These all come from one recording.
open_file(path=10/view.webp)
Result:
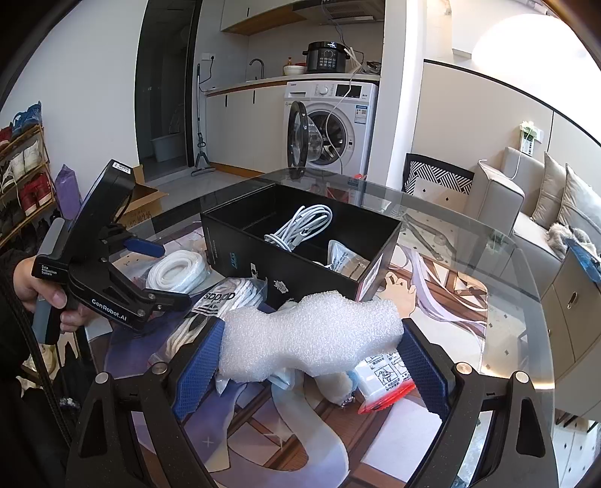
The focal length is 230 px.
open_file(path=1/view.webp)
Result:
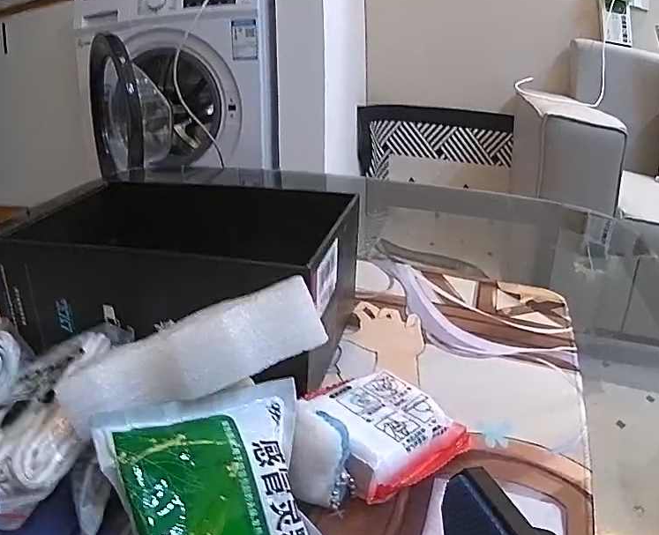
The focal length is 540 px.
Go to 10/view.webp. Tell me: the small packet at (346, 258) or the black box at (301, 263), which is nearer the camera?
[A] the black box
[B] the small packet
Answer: A
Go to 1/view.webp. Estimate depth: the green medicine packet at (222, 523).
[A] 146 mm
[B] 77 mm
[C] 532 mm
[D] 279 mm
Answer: A
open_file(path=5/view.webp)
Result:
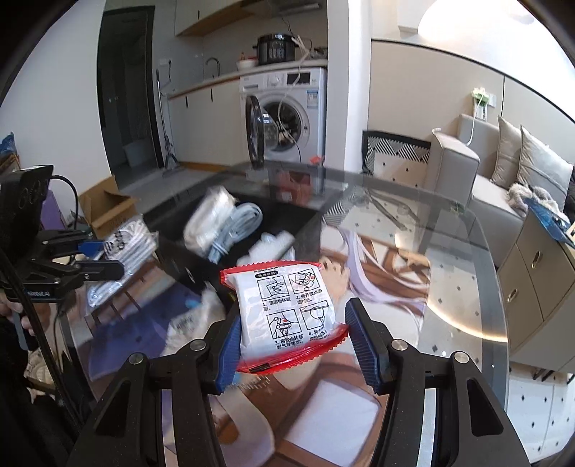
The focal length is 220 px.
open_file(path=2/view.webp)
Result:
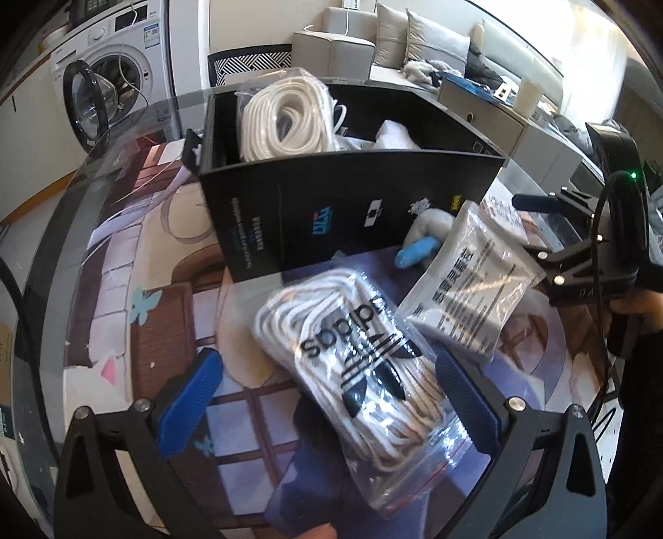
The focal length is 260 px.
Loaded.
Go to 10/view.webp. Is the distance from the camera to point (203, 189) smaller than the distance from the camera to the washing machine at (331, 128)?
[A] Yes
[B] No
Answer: B
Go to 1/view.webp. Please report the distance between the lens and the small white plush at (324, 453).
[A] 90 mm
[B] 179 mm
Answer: B
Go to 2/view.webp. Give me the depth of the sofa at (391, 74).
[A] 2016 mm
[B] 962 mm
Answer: B
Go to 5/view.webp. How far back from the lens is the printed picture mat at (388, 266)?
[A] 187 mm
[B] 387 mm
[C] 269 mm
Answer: C
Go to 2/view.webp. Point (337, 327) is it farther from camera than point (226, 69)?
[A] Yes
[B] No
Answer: B
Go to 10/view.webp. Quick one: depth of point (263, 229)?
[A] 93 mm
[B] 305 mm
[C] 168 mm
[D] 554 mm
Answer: B
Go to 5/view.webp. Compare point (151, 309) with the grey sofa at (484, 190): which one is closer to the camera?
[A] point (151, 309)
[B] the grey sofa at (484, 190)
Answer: A
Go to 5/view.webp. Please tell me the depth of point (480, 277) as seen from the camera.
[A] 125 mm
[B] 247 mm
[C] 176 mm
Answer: B
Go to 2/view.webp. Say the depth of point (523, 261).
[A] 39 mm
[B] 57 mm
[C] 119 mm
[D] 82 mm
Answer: C
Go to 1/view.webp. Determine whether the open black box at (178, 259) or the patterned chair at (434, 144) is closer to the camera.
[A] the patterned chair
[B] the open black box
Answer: B
